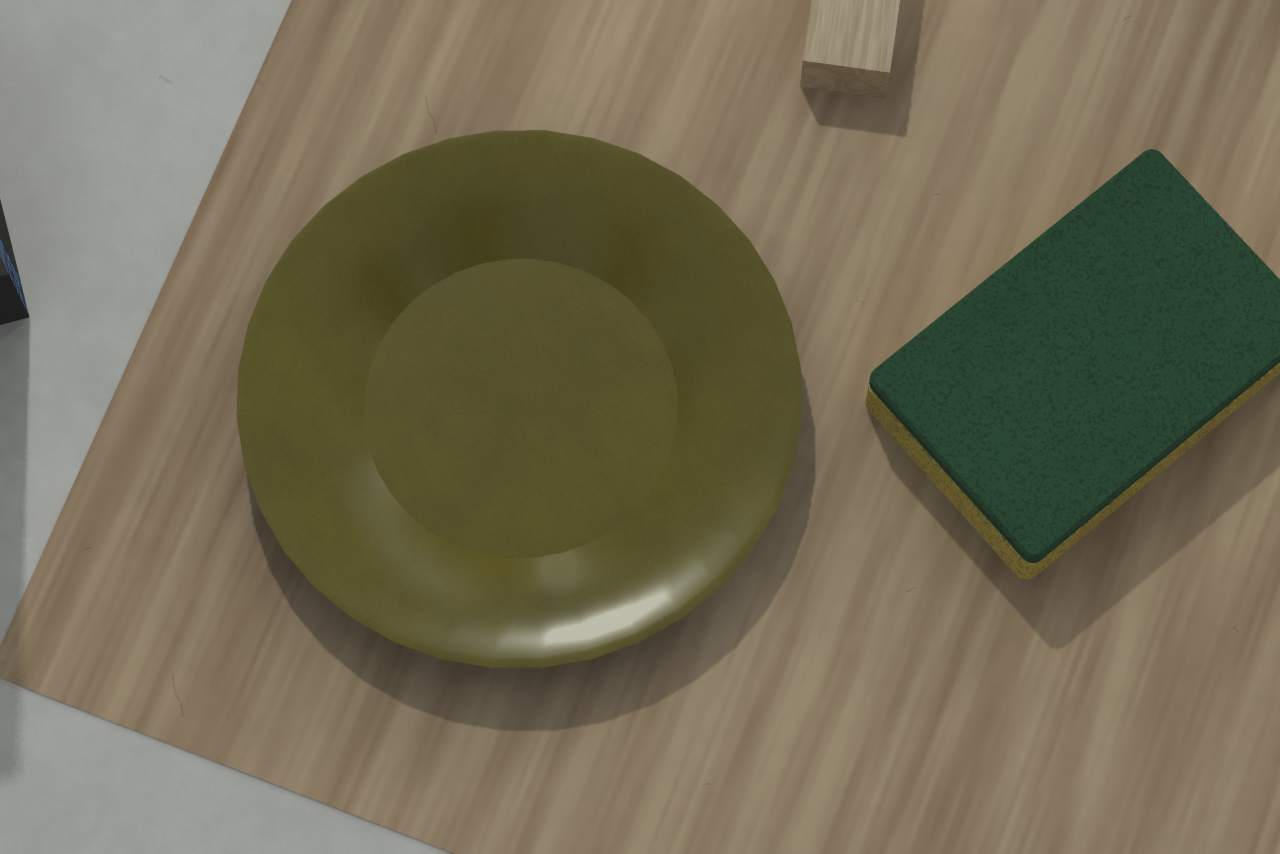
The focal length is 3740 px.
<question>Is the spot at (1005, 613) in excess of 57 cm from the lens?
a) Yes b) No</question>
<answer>a</answer>
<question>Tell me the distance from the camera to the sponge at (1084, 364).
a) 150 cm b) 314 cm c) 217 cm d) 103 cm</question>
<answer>d</answer>
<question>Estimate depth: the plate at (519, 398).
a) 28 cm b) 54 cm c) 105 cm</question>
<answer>c</answer>
